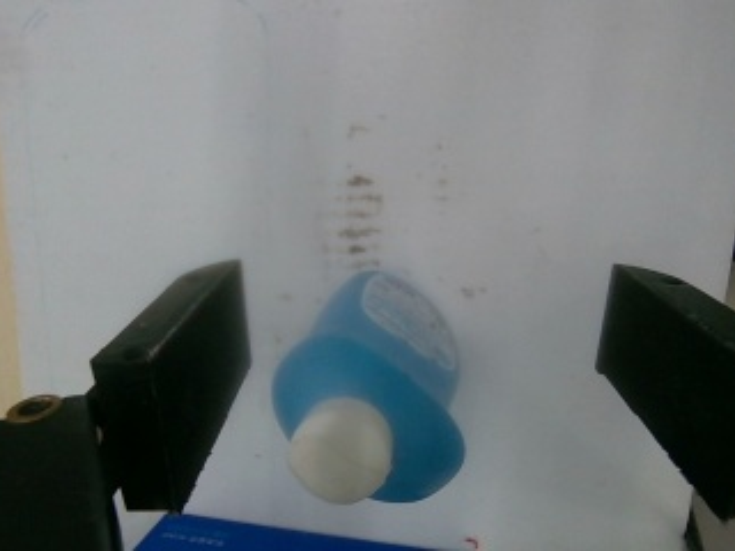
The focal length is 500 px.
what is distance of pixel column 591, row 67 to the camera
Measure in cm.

About 30.0cm.

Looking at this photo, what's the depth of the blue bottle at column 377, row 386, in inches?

It's about 7.0in away.

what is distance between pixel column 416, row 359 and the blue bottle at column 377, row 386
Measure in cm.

My estimate is 4.6cm.

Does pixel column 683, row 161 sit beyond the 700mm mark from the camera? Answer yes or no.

no

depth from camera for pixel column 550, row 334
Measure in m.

0.330m, roughly.

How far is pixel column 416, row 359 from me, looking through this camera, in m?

0.220m from the camera.

